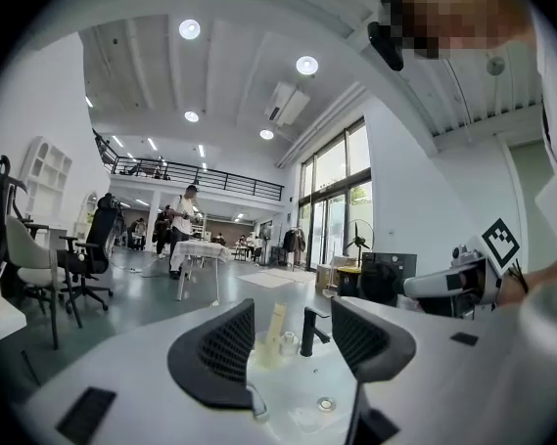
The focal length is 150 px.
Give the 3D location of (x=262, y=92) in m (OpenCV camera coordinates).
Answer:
(-0.611, -4.437, 4.159)

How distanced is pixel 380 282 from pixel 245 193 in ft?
18.277

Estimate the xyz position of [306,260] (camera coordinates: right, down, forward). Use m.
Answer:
(0.921, 1.254, 4.679)

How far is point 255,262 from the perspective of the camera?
237.91 inches

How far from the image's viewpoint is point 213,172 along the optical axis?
601.2 cm

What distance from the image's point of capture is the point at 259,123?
18.028 feet

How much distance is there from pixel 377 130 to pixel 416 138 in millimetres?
1447

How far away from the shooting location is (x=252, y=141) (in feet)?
20.447

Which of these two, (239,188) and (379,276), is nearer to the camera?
(379,276)

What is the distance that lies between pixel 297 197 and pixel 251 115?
3.763 metres

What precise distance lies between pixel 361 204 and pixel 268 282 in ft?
9.106

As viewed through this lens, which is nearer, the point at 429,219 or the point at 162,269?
the point at 429,219

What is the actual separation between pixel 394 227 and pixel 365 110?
2950mm

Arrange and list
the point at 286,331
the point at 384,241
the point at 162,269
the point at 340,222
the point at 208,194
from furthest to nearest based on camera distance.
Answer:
the point at 208,194 → the point at 340,222 → the point at 162,269 → the point at 384,241 → the point at 286,331

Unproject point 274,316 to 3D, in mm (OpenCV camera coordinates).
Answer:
(-16, 290, 409)

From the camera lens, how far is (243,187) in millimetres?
6180

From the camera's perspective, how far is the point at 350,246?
3.255m

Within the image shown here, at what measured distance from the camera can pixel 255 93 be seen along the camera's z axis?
4226mm

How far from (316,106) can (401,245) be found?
4887 millimetres

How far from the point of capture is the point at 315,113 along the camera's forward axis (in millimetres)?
4443

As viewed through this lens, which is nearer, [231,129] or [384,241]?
[384,241]

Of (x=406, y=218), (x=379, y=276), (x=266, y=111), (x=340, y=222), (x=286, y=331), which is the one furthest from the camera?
(x=266, y=111)

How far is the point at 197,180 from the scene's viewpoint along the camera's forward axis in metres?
5.585
